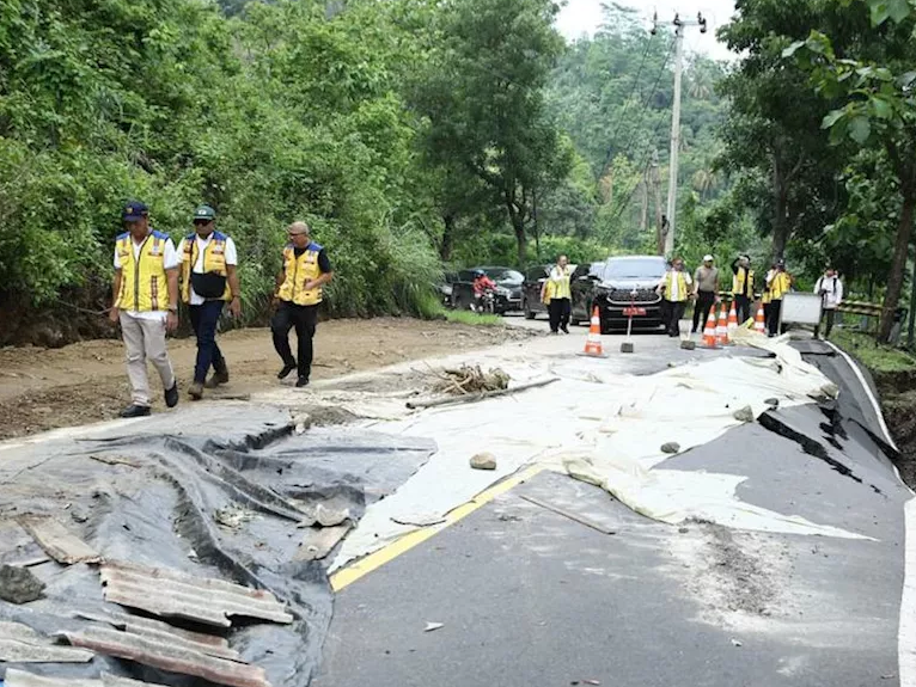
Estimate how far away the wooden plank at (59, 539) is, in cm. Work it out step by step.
Opposite edges: (25, 514), (85, 564)
True span ≈ 34.7 cm
Span in pixels = √((85 − 25)² + (564 − 514)²) = 78 px
Focal length ≈ 1040 px
Distance = focal length × true span / span in pixels = 1040 × 34.7 / 78 = 462.7 cm
